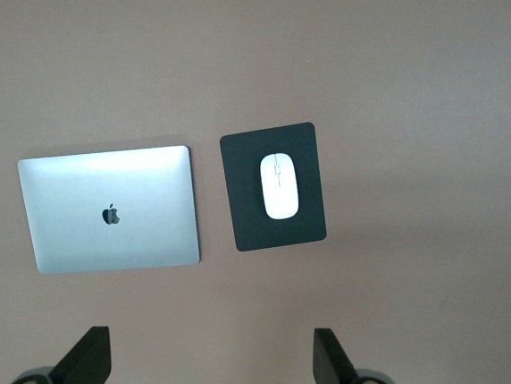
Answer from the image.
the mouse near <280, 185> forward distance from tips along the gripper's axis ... 42.8 cm
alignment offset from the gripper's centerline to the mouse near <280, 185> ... right by 8.8 cm and up by 7.4 cm
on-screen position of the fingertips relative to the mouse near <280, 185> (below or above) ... below
